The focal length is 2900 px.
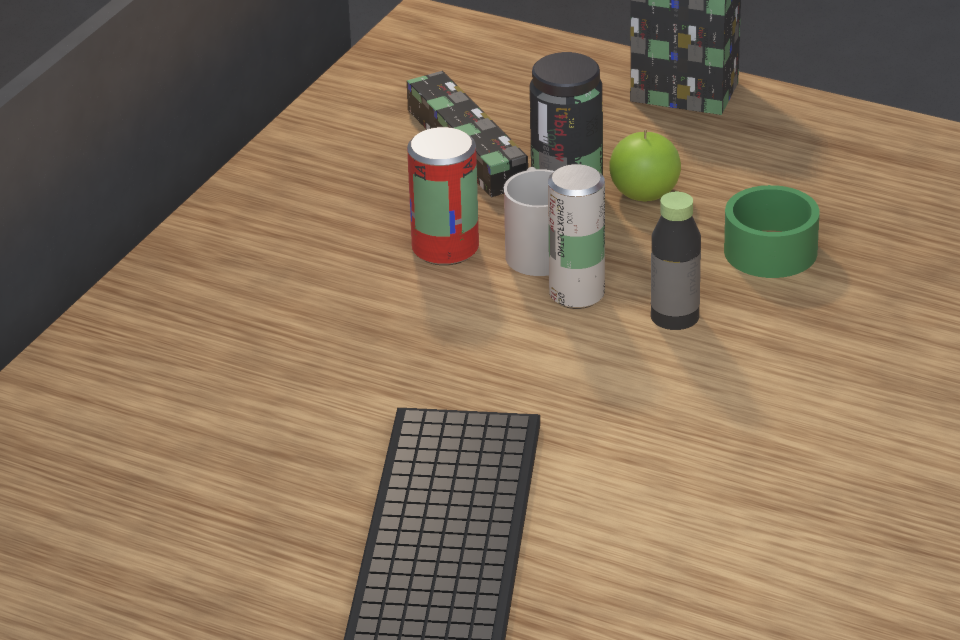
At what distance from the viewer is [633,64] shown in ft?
9.979

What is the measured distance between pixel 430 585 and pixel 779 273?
22.47 inches

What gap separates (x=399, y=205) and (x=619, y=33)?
166.4 centimetres

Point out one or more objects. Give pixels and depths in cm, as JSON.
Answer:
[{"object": "jar", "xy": [566, 112], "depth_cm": 281.8}]

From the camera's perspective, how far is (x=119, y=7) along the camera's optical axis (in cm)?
290.1

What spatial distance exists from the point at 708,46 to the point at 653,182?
0.206m

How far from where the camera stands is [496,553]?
2439 millimetres

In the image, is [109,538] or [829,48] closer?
[109,538]

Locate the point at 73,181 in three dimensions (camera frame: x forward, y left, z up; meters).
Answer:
(2.897, 0.406, 0.138)

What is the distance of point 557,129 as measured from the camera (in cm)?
283.1

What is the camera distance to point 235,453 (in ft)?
8.492

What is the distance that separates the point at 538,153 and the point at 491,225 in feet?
0.284

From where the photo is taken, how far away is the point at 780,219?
2851mm

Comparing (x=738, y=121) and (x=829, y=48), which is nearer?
(x=738, y=121)

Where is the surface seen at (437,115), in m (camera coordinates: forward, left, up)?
(2.992, 0.044, 0.211)

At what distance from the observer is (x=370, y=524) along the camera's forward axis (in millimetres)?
2482

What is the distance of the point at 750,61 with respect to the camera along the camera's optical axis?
4437 mm

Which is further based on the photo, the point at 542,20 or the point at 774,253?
the point at 542,20
